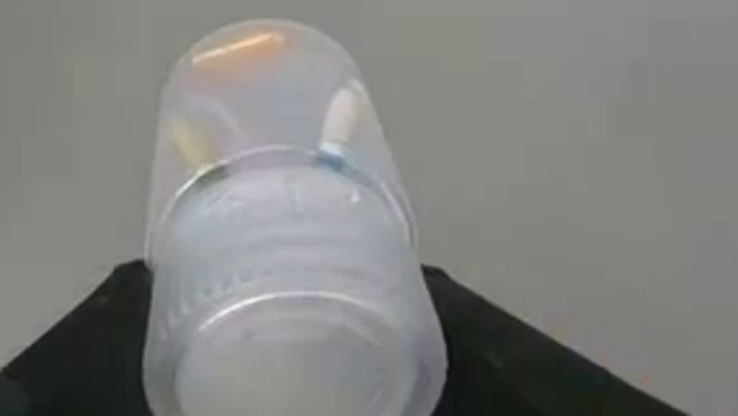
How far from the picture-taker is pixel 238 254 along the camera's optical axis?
9.2cm

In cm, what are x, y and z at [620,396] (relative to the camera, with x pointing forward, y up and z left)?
(7.7, -1.6, -2.0)

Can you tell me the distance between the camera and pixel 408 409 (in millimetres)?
95

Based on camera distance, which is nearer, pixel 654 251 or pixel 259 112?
pixel 259 112

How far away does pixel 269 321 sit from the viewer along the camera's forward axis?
88mm

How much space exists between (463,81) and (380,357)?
0.146 m

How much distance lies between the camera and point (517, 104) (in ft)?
0.765

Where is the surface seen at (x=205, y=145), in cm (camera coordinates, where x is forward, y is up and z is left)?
(11.3, 0.8, 2.3)

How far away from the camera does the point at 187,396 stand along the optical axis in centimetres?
9.0

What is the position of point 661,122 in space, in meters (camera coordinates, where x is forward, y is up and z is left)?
(0.247, 0.024, -0.078)

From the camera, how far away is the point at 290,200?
0.318 feet

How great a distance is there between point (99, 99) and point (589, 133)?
0.133 m

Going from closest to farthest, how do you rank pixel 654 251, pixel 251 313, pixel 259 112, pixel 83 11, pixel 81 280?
pixel 251 313 → pixel 259 112 → pixel 83 11 → pixel 81 280 → pixel 654 251

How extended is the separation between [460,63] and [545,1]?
0.085ft

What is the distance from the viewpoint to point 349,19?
0.211 m

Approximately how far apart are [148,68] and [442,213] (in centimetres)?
9.1

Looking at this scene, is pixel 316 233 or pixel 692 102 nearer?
pixel 316 233

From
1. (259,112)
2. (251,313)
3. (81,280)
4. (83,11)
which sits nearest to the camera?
(251,313)

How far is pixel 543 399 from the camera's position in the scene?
2.95 inches

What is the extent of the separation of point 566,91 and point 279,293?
16.4 centimetres

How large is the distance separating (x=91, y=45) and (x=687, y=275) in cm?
18.7

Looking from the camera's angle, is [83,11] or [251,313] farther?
[83,11]

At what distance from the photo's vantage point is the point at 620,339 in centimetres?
27.6
